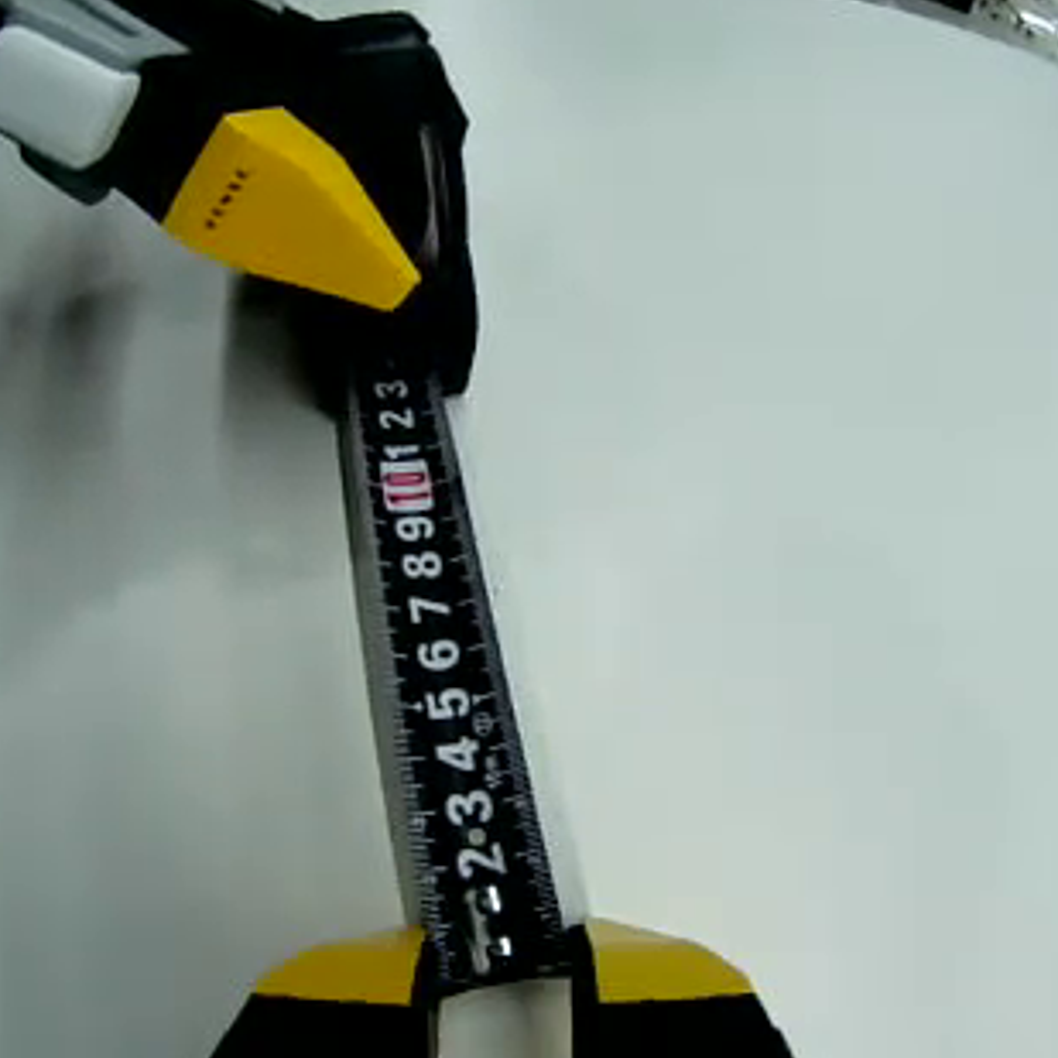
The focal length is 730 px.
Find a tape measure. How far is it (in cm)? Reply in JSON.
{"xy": [453, 754], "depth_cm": 12.6}
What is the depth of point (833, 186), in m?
0.235
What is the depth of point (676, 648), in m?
0.150
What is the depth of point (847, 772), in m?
0.136
